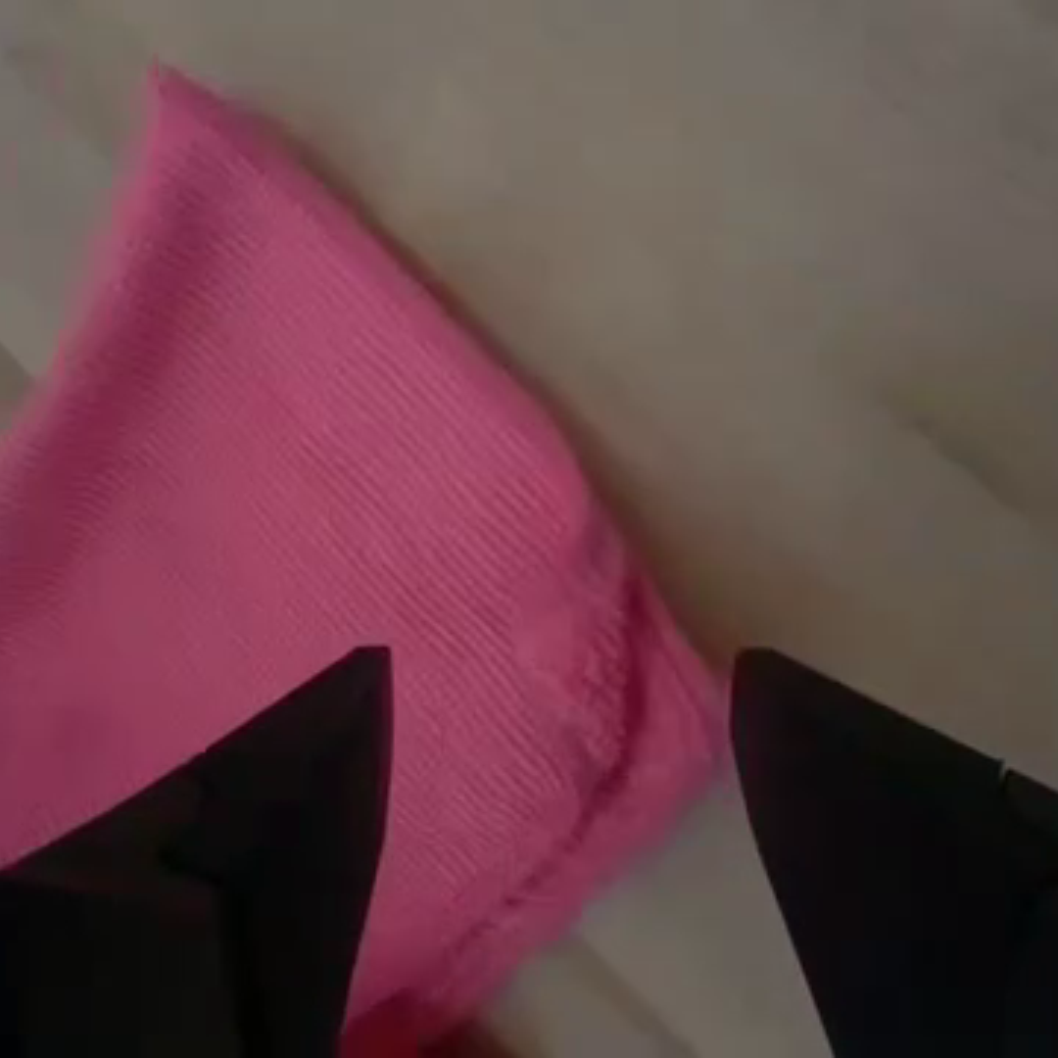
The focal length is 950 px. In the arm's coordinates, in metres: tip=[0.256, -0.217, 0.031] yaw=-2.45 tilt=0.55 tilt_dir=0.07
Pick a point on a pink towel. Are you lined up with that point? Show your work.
Pink towel: pixel (274, 489)
Where the gripper would land: (647, 668)
Gap right in the picture ≈ -0.066 m
Gap up in the picture ≈ 0.025 m
Picture right, in the arm's axes = (cos(yaw), sin(yaw)) = (cos(-2.45), sin(-2.45)) = (-0.770, -0.638)
Picture up, in the arm's axes = (-sin(yaw), cos(yaw)) = (0.638, -0.770)
Move = gap right · picture right + gap up · picture up = -0.066 · (-0.770, -0.638) + 0.025 · (0.638, -0.770) = (0.067, 0.023) m
Goal = tip + move = (0.256, -0.217) + (0.067, 0.023) = (0.323, -0.194) m
Length of the move = √(0.067² + 0.023²) = 0.071 m
Lined up (within 0.02 m)? 0.071 ≥ 0.02, so no
